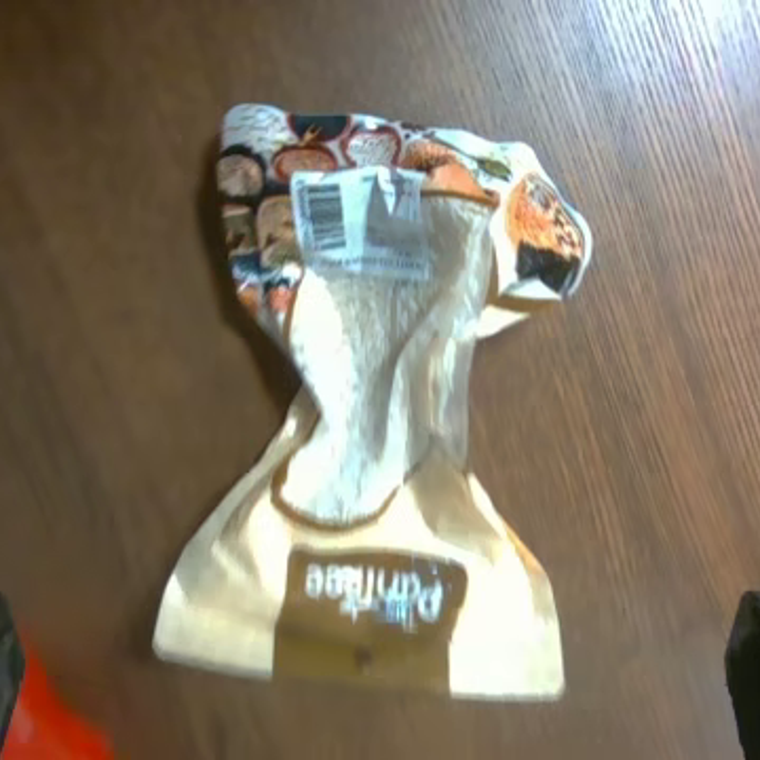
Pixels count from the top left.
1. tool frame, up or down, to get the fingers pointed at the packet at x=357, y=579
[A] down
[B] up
[A] down
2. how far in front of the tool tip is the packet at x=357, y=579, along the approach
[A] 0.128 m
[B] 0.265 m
[A] 0.128 m
